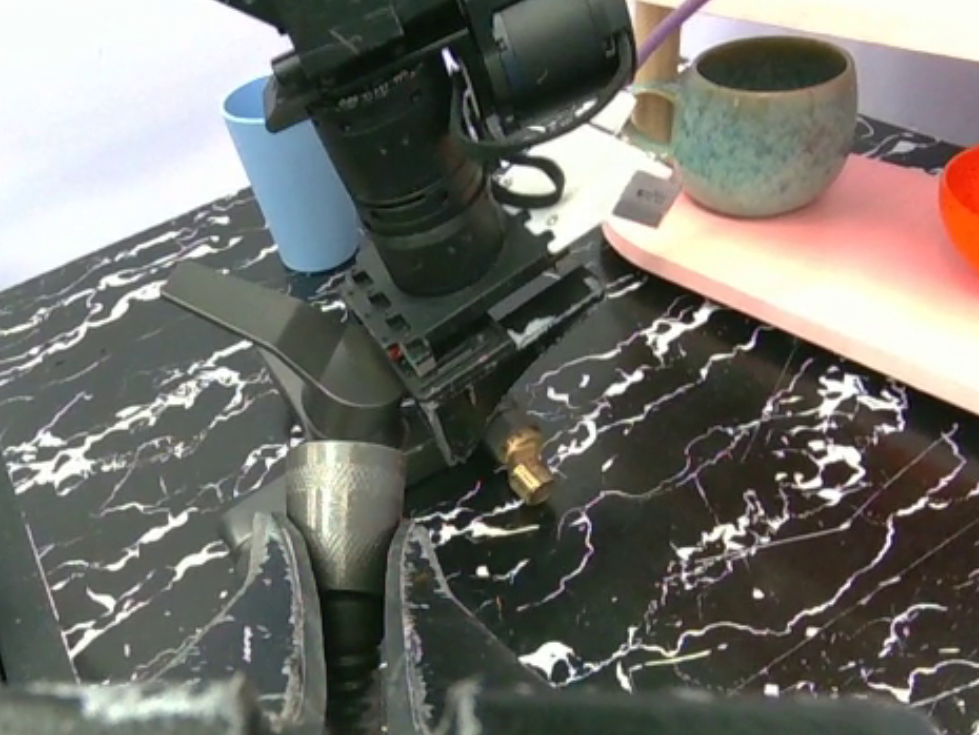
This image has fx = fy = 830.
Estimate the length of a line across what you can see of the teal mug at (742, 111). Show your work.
Physical size ≈ 11.6 cm
Endpoints: (742, 41), (742, 217)
Size in pixels = 217 − 41 = 176 px
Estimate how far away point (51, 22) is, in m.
0.630
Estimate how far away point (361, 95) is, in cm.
29.0
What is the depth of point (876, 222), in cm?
50.6
